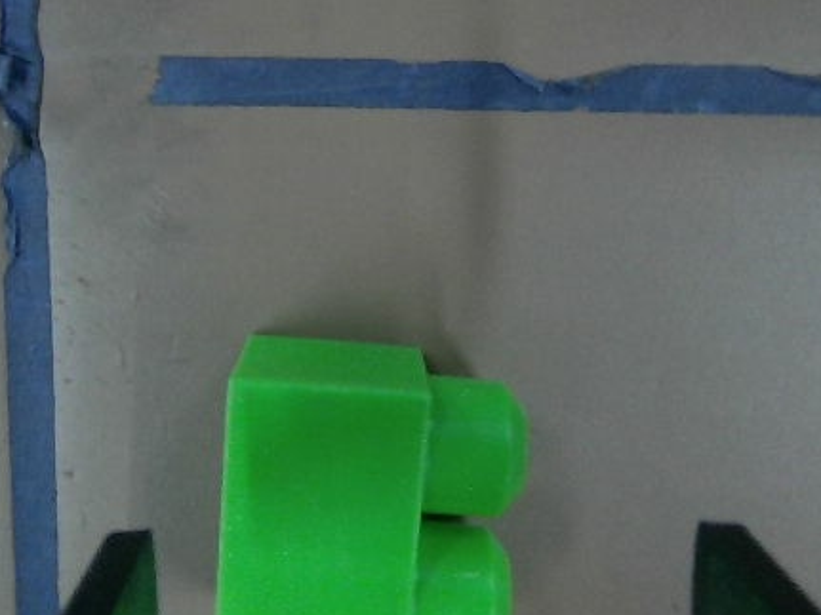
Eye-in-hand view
Determine if the green block at 343,585 is positioned left of the end effector.
yes

